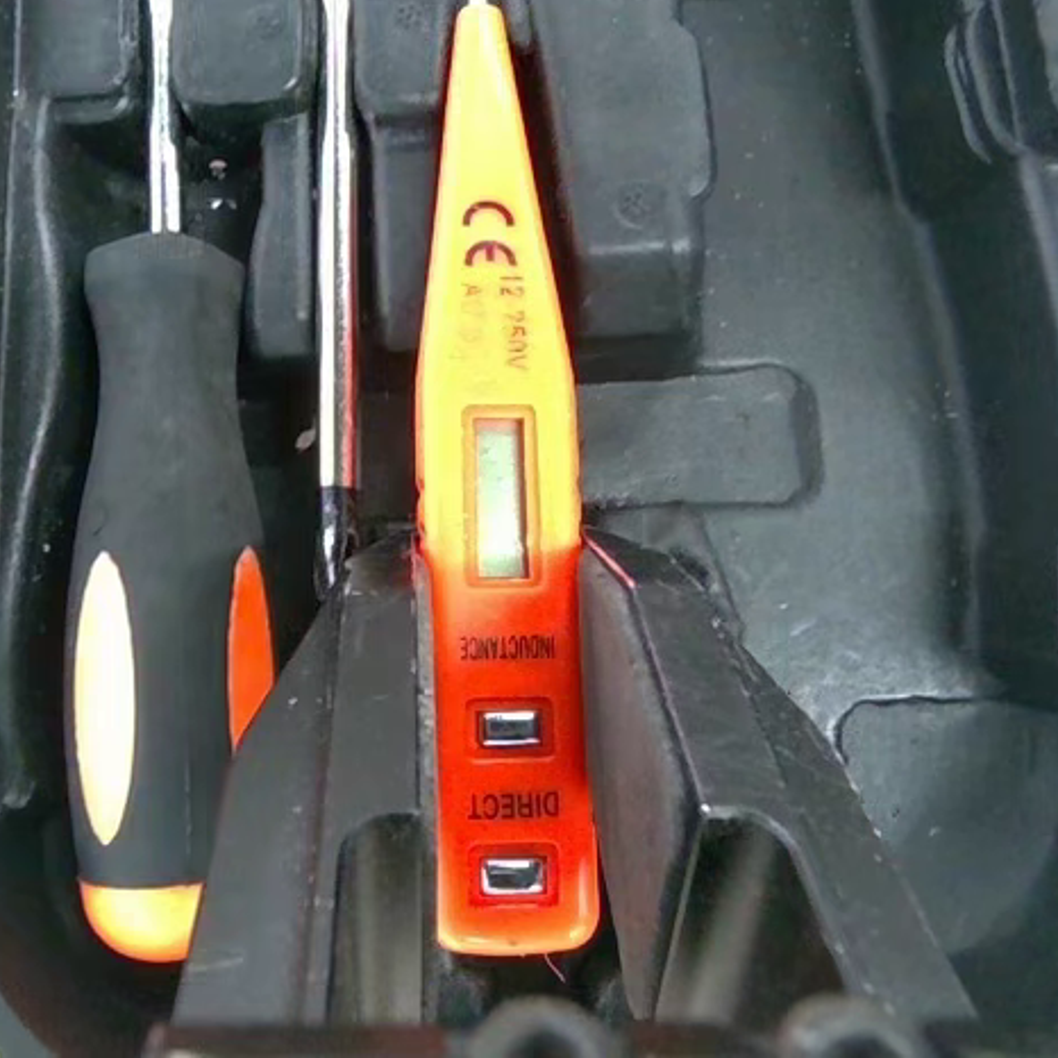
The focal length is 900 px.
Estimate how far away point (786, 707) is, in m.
0.068
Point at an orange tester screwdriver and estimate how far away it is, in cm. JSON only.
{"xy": [500, 491], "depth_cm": 9.2}
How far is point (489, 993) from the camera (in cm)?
9.5
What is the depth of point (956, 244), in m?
0.114
